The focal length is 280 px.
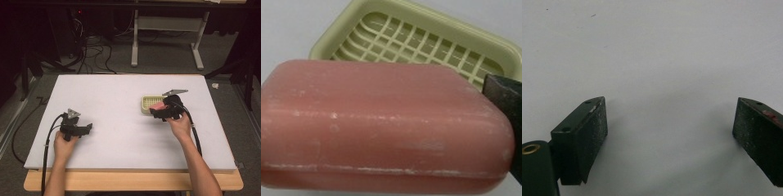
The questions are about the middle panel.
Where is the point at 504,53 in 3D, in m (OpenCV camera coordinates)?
(0.069, -0.028, 0.183)

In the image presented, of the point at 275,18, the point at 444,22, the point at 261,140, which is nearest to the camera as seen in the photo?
the point at 261,140

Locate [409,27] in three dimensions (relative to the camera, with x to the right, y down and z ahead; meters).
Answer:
(0.013, -0.052, 0.204)

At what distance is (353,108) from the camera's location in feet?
0.234

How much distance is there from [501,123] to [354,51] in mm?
131

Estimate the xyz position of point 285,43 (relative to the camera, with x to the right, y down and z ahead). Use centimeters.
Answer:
(-8.4, -4.3, 20.8)

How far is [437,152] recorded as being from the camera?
0.074 metres

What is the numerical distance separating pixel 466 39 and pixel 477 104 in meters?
0.118

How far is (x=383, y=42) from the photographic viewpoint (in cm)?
20.0

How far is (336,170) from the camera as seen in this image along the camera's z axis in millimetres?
71

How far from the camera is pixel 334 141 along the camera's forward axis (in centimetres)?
6.9

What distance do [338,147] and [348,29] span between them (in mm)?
133

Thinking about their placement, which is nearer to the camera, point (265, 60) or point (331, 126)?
point (331, 126)

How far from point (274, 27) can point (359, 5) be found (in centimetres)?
7.8

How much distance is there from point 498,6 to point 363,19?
11.7 cm

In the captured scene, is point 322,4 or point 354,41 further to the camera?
point 322,4

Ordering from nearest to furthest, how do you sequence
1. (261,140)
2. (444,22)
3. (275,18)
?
(261,140) < (444,22) < (275,18)

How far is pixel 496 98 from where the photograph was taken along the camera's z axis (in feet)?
0.313

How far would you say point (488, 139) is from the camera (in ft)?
0.247

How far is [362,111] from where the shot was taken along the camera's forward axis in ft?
0.235

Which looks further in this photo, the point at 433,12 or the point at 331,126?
the point at 433,12

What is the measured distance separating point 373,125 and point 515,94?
0.145ft

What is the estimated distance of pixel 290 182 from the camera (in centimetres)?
7.1
